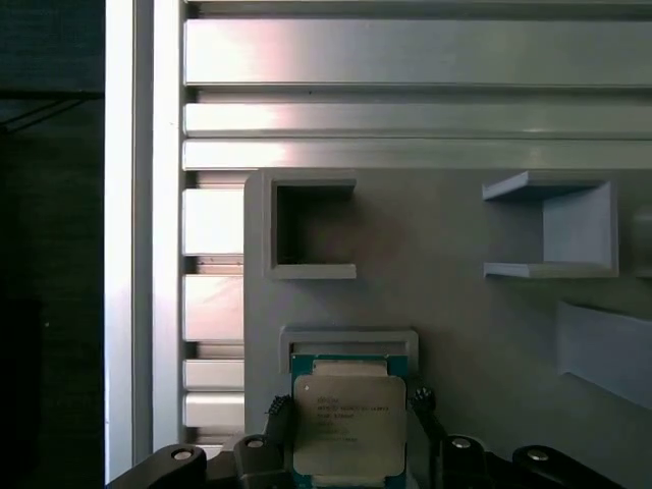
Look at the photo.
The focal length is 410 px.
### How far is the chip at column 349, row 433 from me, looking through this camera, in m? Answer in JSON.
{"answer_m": 0.153}

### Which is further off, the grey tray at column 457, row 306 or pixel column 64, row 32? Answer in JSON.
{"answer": "pixel column 64, row 32"}

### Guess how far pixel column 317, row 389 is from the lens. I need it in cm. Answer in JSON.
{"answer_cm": 15.3}

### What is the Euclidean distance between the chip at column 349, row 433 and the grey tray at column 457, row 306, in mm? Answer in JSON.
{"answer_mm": 73}

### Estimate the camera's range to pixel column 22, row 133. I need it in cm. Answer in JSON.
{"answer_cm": 103.0}

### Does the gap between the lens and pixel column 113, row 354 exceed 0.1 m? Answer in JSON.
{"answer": true}

